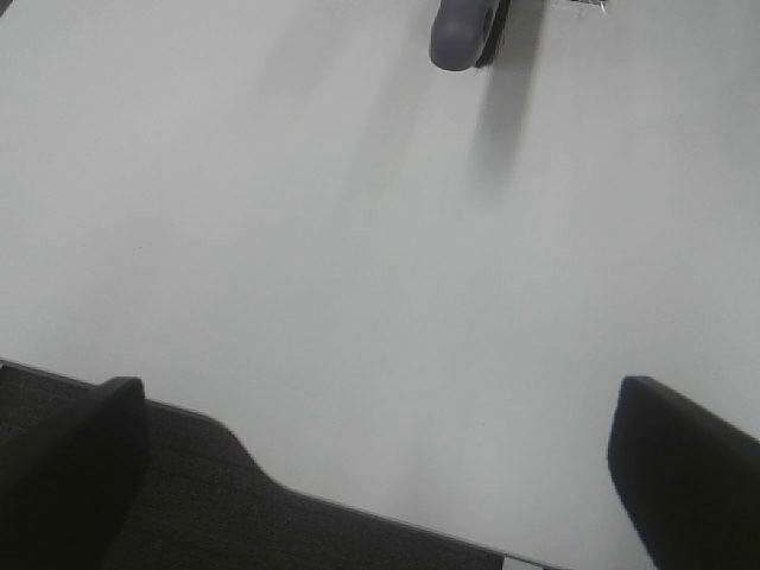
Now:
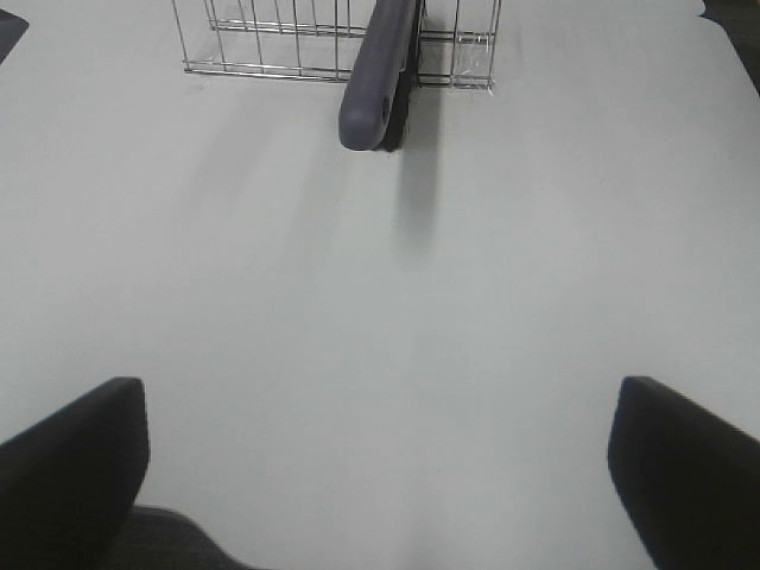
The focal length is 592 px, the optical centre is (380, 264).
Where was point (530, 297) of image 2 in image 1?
[608, 253]
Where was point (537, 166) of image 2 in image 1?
[642, 104]
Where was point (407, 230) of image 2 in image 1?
[485, 160]
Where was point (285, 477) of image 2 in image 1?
[326, 401]
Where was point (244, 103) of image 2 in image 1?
out of view
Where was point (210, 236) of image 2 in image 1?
[276, 139]
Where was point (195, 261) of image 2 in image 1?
[258, 164]
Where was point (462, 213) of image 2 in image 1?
[548, 147]
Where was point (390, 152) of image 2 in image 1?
[478, 68]
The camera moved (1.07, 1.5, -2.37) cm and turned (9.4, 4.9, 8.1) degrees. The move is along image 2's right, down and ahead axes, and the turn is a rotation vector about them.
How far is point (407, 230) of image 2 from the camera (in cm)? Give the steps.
In image 1: (485, 160)
Lens distortion: small
With the camera's turn undone = (485, 160) rotated by (-9.4, -4.9, -8.1) degrees = (424, 249)
Disparity in y = 249 − 230 = 19 px
Pixels from centre = 249 − 264 = -15 px
Depth = (focal length × move down − pixels from centre × move ahead) ÷ disparity = (592 × 1.5 − (-15) × (-2.37)) ÷ 19 = (888 − 35.55) ÷ 19 = 852.45 ÷ 19 = 44.9 cm
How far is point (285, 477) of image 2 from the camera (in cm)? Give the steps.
In image 1: (326, 401)
Lens distortion: small
With the camera's turn undone = (326, 401) rotated by (-9.4, -4.9, -8.1) degrees = (298, 521)
Disparity in y = 521 − 477 = 44 px
Pixels from centre = 521 − 264 = 257 px
Depth = (focal length × move down − pixels from centre × move ahead) ÷ disparity = (592 × 1.5 − 257 × (-2.37)) ÷ 44 = (888 − (-609.09)) ÷ 44 = 1497.09 ÷ 44 = 34.0 cm
